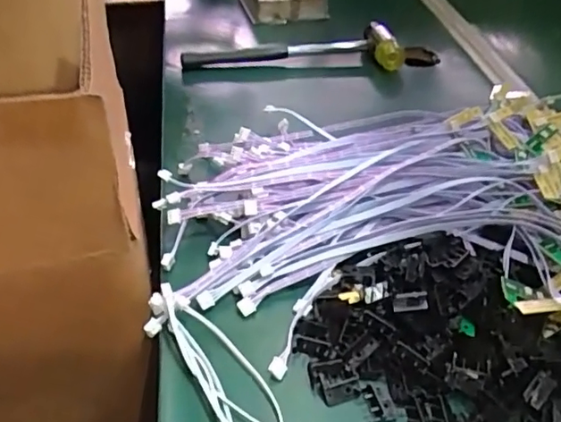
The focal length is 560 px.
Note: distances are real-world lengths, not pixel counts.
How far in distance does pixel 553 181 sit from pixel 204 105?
0.37 m

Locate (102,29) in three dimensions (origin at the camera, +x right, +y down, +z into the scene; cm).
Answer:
(-16.6, -17.0, 51.8)

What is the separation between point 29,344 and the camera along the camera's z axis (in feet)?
1.29

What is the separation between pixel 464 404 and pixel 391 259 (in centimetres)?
11.1

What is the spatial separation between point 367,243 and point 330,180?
2.49 inches

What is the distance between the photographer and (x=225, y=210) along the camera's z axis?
0.45 m

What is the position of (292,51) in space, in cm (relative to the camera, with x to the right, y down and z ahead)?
(1.5, -20.1, 69.9)

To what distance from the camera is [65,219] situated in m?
0.34

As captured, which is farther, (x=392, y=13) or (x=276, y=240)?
(x=392, y=13)

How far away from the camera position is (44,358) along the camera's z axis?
411mm

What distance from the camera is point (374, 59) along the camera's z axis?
2.311 ft

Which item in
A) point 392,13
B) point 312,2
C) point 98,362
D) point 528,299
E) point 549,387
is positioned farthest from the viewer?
point 392,13

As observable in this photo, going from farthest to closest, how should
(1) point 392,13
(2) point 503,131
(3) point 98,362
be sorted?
(1) point 392,13 → (2) point 503,131 → (3) point 98,362

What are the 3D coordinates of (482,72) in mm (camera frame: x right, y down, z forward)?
(262, -179, 719)

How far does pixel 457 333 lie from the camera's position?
38.5cm

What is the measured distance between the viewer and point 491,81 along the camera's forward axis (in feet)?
2.29

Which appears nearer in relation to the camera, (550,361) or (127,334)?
(550,361)

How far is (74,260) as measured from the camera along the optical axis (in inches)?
14.30

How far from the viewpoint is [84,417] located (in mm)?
474

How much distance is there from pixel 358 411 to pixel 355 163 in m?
0.21

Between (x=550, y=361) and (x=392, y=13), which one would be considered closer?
(x=550, y=361)

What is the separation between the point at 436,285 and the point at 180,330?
0.18 meters

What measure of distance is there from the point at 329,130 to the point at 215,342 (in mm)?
268
